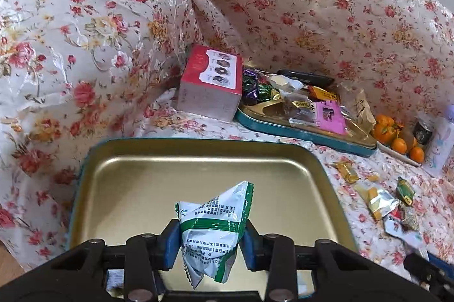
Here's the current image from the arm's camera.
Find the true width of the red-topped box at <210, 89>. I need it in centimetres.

roughly 9.7 centimeters

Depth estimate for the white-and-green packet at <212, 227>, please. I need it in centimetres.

roughly 13.2 centimeters

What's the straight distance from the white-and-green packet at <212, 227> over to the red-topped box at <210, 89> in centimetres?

roughly 28.0 centimeters

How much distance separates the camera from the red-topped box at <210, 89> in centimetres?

roughly 36.3 centimeters

